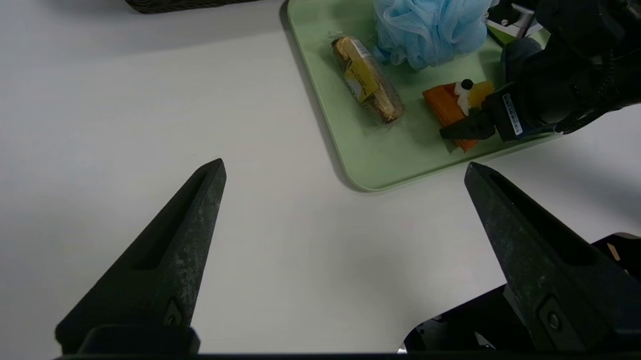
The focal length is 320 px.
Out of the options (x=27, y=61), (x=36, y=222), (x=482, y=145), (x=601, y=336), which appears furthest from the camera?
(x=482, y=145)

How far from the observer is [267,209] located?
1.081 feet

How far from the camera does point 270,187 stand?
0.336 meters

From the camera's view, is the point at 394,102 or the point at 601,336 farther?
the point at 394,102

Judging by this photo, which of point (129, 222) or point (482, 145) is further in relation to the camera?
point (482, 145)

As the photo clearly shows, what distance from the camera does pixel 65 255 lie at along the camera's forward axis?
282 millimetres

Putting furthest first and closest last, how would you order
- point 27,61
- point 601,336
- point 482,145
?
point 482,145
point 27,61
point 601,336

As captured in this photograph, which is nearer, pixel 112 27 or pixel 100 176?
pixel 100 176

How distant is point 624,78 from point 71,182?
47.5 cm

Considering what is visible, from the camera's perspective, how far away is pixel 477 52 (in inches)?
17.53

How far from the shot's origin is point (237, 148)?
340mm

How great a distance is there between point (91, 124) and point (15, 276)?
0.485 ft

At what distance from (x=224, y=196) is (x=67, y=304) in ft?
0.520

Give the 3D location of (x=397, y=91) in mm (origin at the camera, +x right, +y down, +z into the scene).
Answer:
(96, -112, 399)

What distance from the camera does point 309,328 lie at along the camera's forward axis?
1.006 feet

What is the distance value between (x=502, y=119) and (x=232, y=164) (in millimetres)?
275

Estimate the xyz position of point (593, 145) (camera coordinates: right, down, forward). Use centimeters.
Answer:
(38.0, -5.0, 44.3)

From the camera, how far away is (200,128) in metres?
0.338

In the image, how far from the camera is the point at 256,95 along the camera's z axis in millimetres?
361

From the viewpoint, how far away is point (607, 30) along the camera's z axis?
0.740ft

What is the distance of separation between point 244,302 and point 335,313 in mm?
89

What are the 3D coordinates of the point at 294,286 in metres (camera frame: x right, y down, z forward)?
(-0.025, 0.102, 0.315)

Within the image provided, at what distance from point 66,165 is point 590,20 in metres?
0.450
